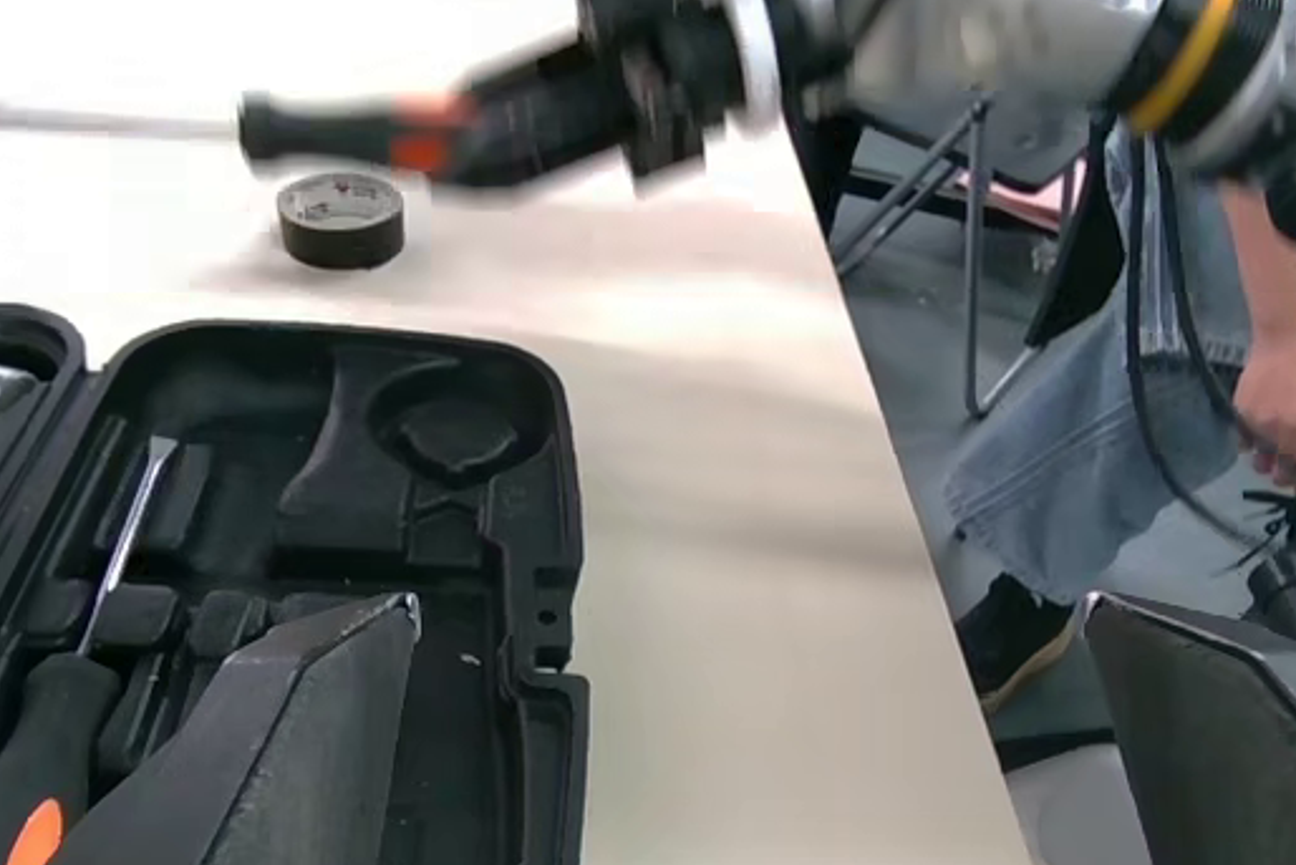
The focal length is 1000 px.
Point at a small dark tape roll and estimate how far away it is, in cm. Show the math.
Position in the image: (339, 215)
Edges: (281, 221), (402, 221)
Apparent size = 402 - 281 = 121 px
True size ≈ 4.6 cm
Depth = focal length · true size / apparent size = 1000 · 4.6 / 121 = 38.0 cm
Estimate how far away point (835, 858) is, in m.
0.24
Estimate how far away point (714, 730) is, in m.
0.26
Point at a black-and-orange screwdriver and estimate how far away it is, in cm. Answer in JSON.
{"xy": [31, 795], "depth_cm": 20.7}
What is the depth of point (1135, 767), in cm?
9.3
